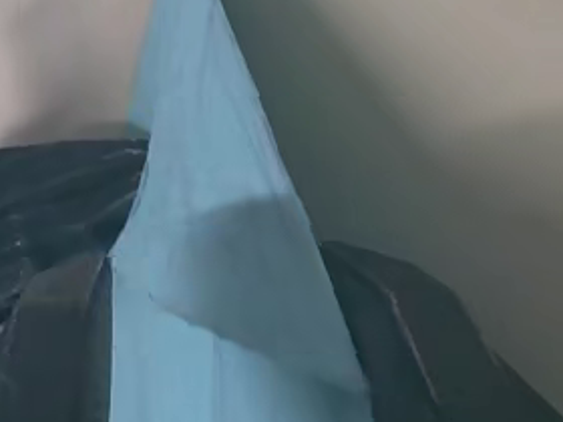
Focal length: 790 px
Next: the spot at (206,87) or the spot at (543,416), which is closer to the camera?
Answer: the spot at (543,416)
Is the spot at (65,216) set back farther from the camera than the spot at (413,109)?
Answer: yes
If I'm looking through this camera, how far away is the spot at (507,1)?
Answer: 9.6cm
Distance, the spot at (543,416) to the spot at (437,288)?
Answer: 1.6cm
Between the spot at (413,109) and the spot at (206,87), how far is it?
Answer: 3.2cm
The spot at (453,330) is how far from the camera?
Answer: 7.5cm
